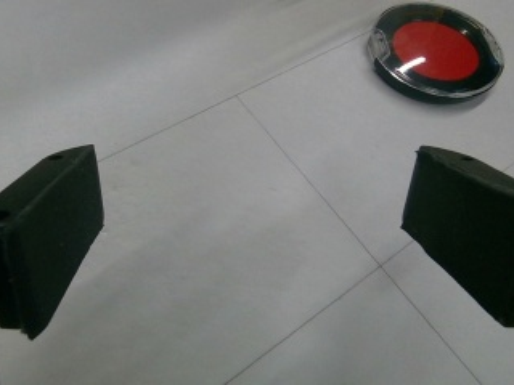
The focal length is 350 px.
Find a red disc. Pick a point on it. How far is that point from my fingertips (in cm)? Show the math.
Where the fingertips would meet: pixel (246, 177), depth ~ 10.8 cm
Red disc: pixel (431, 45), depth ~ 16.7 cm
Forward = object depth - fingertip depth = 16.7 - 10.8 = 5.9 cm
Right of the fingertips ~ 9.2 cm
Down from the fingertips ~ -6.7 cm
Straight-line distance = sqrt(forward**2 + right**2 + down**2) = sqrt(5.9**2 + 9.2**2 + (-6.7)**2) = 12.8 cm
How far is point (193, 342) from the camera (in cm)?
10.9
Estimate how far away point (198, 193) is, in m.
0.13
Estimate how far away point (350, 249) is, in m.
0.12
